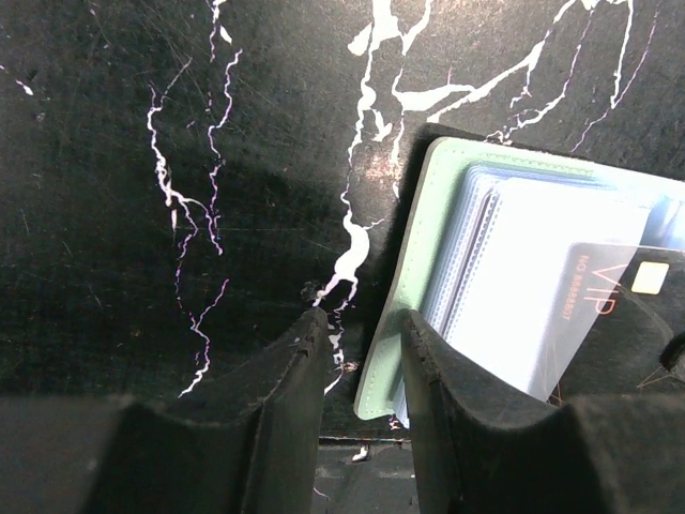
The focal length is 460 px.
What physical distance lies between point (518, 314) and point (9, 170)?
148 mm

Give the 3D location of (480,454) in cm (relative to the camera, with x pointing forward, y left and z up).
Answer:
(4.7, -1.4, -2.0)

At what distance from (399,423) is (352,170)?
10.7cm

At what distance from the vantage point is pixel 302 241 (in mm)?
137

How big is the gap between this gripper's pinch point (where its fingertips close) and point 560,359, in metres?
0.076

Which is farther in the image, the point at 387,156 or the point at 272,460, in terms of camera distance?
the point at 387,156

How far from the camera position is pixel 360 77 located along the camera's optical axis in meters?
0.118

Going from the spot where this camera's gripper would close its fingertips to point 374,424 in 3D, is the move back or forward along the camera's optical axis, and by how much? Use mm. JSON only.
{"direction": "forward", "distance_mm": 32}

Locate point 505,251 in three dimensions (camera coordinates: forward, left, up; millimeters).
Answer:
(138, -50, 2)

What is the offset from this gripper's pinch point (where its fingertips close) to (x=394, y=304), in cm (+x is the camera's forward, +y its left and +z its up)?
(0.3, -1.1, 0.4)

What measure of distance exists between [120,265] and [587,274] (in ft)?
0.463

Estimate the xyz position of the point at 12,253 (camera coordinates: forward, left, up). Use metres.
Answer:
(0.124, 0.085, 0.001)

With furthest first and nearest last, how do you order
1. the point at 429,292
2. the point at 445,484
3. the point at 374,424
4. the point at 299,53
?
the point at 374,424 → the point at 429,292 → the point at 299,53 → the point at 445,484

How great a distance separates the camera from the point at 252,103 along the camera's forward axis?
0.382ft

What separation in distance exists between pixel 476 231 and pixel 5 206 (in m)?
0.124

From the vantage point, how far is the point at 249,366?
0.312 ft

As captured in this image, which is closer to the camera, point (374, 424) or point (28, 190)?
point (28, 190)

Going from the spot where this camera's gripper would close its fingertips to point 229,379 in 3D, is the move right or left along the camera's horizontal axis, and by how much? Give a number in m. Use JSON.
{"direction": "left", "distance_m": 0.028}

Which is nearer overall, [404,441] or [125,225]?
[125,225]

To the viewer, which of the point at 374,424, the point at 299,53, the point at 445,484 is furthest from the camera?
the point at 374,424

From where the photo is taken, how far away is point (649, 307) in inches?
6.13

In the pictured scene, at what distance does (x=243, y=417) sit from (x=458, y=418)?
2.9cm

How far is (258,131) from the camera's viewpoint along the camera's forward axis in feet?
0.393

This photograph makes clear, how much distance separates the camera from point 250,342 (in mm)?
151

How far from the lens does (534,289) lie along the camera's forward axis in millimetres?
146

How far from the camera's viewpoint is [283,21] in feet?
0.357

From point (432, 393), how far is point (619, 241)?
0.325 ft
